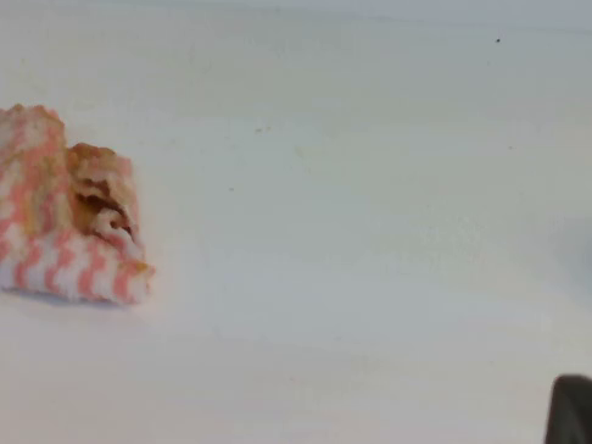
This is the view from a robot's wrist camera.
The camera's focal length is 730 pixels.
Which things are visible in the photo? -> A crumpled patterned cloth on a pale surface and a dark object at the lower right edge are visible.
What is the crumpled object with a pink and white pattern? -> A cloth
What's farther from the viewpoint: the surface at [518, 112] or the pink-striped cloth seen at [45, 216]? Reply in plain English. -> Probably the surface at [518, 112].
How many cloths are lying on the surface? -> One cloth
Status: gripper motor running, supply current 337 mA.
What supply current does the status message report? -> 337 mA
